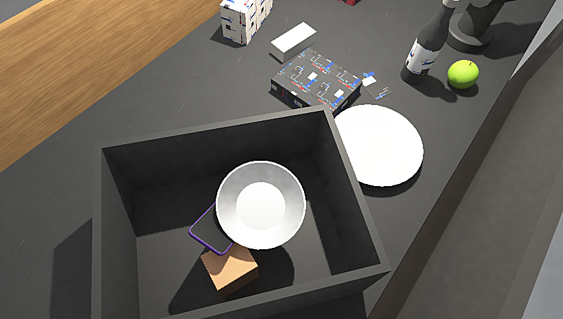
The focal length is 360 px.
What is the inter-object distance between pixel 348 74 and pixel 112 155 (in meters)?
0.55

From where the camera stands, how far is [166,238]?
675 millimetres

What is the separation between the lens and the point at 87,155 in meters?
0.76

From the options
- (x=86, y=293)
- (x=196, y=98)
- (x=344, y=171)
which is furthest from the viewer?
(x=196, y=98)

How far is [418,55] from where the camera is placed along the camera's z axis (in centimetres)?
82.2

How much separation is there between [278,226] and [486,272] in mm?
307

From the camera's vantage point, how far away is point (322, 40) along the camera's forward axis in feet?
3.15

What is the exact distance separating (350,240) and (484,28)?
2.292 feet

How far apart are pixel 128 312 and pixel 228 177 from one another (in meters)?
0.26

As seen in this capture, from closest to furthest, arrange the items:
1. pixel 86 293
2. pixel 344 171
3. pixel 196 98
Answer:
pixel 344 171 < pixel 86 293 < pixel 196 98

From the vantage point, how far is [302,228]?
0.70 metres

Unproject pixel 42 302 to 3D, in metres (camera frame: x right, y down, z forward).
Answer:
(-0.411, 0.245, 0.613)

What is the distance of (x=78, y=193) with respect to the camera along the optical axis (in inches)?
28.14

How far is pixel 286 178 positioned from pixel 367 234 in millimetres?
169

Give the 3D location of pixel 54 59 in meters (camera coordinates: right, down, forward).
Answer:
(-0.586, -0.257, 0.919)

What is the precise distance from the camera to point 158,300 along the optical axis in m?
0.62

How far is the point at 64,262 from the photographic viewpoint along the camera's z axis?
0.65m

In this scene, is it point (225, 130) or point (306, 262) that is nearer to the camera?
point (225, 130)

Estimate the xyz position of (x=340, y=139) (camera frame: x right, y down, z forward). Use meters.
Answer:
(0.099, -0.034, 0.603)

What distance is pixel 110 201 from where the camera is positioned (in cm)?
56.9

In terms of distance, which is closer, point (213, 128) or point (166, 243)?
point (213, 128)

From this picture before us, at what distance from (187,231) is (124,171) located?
0.16 m
